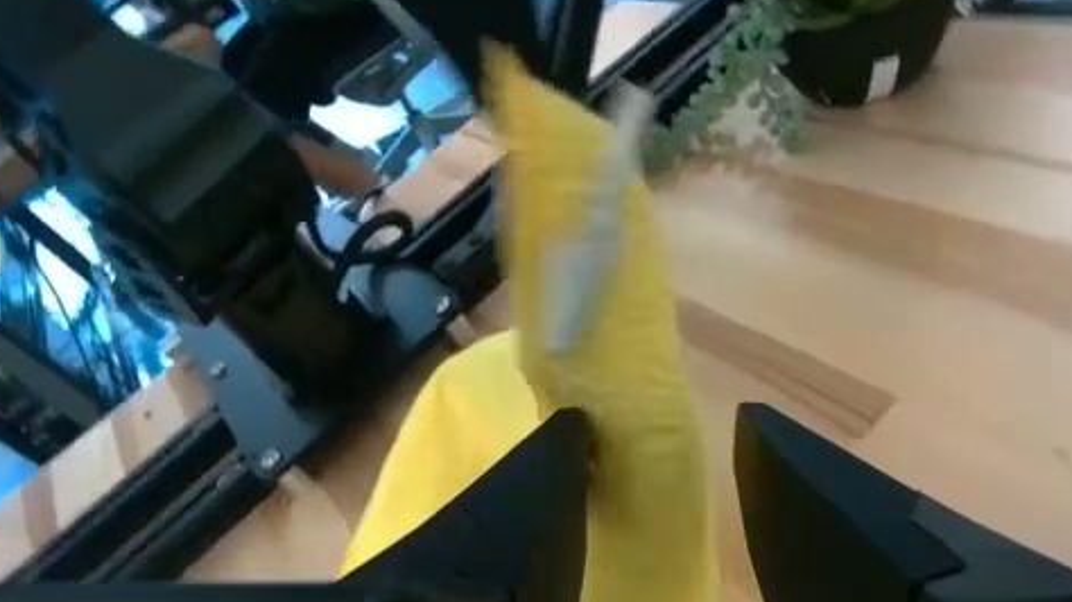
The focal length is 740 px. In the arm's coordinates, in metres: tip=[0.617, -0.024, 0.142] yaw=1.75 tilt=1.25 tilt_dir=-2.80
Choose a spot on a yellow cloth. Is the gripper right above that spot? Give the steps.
Yellow cloth: pixel (593, 349)
Where the gripper would land: (655, 438)
Error right in the image ≈ -0.003 m
Error up in the image ≈ 0.005 m
Image right, in the arm's axes = (cos(yaw), sin(yaw)) = (cos(1.75), sin(1.75)) = (-0.178, 0.984)
Image up, in the arm's axes = (-sin(yaw), cos(yaw)) = (-0.984, -0.178)
Move = error right * image right + error up * image up = -0.003 * (-0.178, 0.984) + 0.005 * (-0.984, -0.178) = (-0.004, -0.004) m
Target = tip + move = (0.617, -0.024) + (-0.004, -0.004) = (0.613, -0.028) m
Length of the move = sqrt((-0.004)^2 + (-0.004)^2) = 0.006 m
Lined up (within 0.02 m)? 0.006 < 0.02, so yes
